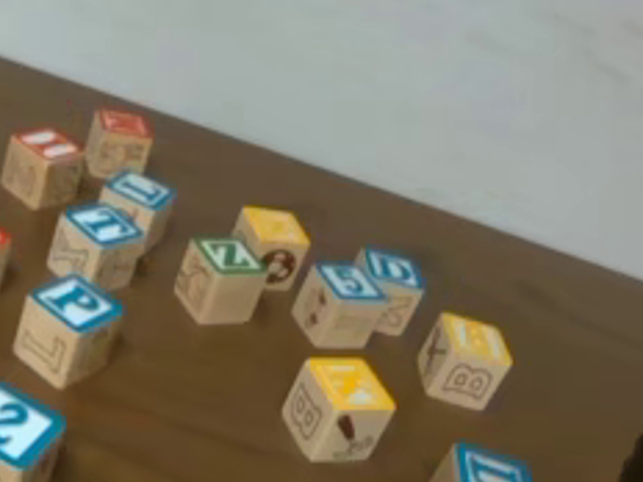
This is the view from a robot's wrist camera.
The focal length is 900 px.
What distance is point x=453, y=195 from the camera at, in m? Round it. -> 0.63 meters
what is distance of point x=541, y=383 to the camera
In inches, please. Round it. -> 19 inches
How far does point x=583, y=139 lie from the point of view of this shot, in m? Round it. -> 0.61 meters
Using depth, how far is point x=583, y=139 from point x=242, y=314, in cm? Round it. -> 29 centimeters
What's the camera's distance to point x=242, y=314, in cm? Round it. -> 43 centimeters
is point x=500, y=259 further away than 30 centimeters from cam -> yes
